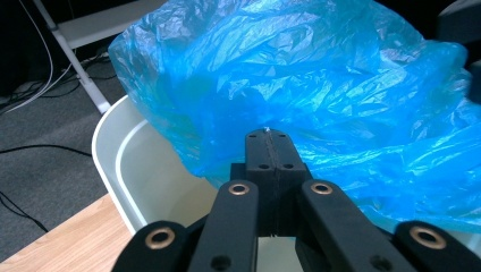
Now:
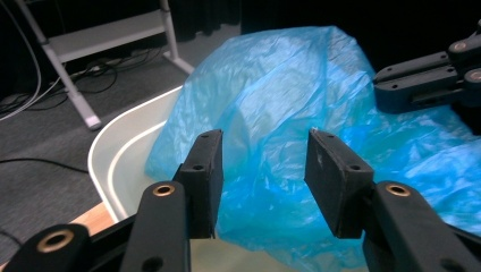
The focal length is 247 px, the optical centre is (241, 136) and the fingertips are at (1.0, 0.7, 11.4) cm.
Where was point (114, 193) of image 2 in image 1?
[121, 182]
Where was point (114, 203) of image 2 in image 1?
[121, 192]
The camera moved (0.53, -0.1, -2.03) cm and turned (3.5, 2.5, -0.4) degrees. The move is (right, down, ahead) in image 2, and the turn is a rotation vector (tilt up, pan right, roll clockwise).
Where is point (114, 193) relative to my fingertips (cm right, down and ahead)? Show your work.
Same point in image 1: (121, 182)
Lens distortion: small
With the camera's turn undone = (121, 182) rotated by (-3.5, -2.5, 0.4) degrees = (105, 198)
Parallax in x = 105 - 114 = -9 px, too small to triangulate
Depth by eye ≈ 13.2 cm
Right of the camera = (x - centre x) · depth / focal length = (114 - 241) · 13.2 / 247 = -6.8 cm
Down from the camera = (y - centre y) · depth / focal length = (193 - 136) · 13.2 / 247 = 3.0 cm
Offset = (right, down, depth) - fingertips = (-6.8, 3.0, 13.2) - (1.0, 0.7, 11.4) = (-7.8, 2.3, 1.8) cm
Between the fingers? no
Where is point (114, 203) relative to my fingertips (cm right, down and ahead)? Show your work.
Same point in image 1: (121, 192)
Lens distortion: small, but the parallax is too slight for a reliable depth
Depth by eye ≈ 12.1 cm
Right of the camera = (x - centre x) · depth / focal length = (114 - 241) · 12.1 / 247 = -6.2 cm
Down from the camera = (y - centre y) · depth / focal length = (203 - 136) · 12.1 / 247 = 3.3 cm
Offset = (right, down, depth) - fingertips = (-6.2, 3.3, 12.1) - (1.0, 0.7, 11.4) = (-7.2, 2.6, 0.7) cm
Between the fingers? no
